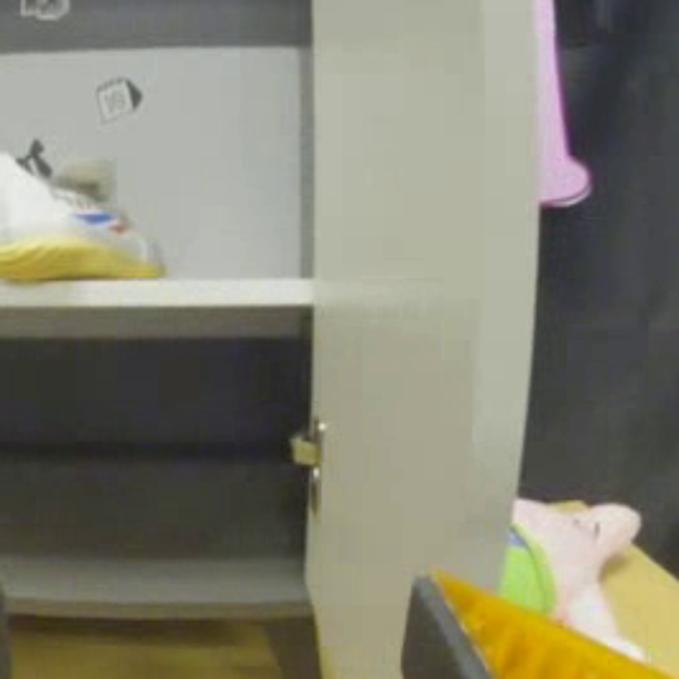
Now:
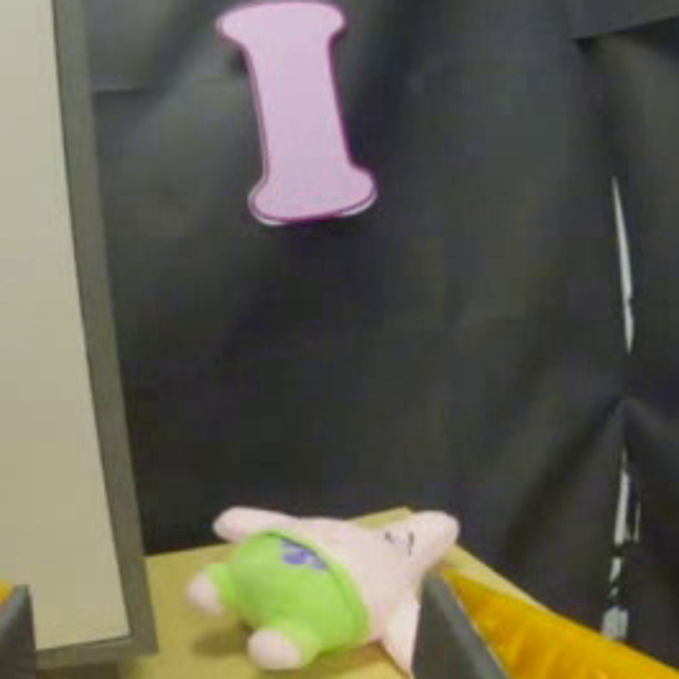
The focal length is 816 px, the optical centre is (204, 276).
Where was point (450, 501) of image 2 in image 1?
[626, 498]
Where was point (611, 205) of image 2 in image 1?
out of view
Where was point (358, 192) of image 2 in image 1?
[574, 185]
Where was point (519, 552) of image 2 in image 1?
out of view
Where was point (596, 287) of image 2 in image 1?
out of view
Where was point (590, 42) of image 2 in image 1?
out of view
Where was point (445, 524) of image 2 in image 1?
[627, 518]
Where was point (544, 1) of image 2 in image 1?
out of view
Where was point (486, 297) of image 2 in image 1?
out of view
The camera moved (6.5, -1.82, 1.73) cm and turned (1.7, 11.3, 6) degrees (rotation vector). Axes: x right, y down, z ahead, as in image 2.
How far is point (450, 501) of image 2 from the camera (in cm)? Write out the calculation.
Match in image 1: (626, 498)
Lens distortion: too large to triangulate
Depth by eye ~ 103.9 cm
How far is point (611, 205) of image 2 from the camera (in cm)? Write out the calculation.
Match in image 1: out of view, so can't triangulate
Depth by eye ~ 103.1 cm
